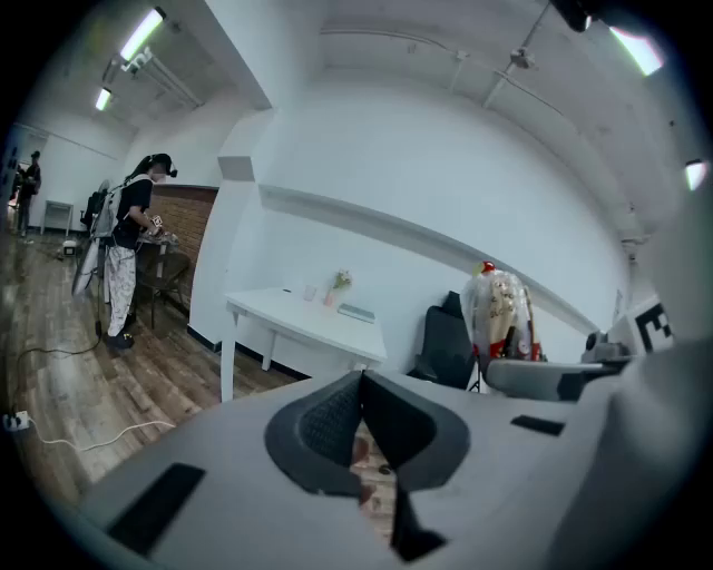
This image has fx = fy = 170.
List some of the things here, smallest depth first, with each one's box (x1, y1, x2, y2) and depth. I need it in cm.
- clear plastic bag: [460, 262, 543, 373]; 13.6 cm
- white table: [221, 288, 387, 402]; 75.7 cm
- black office chair: [408, 294, 476, 390]; 105.3 cm
- flower vase: [324, 289, 339, 307]; 115.1 cm

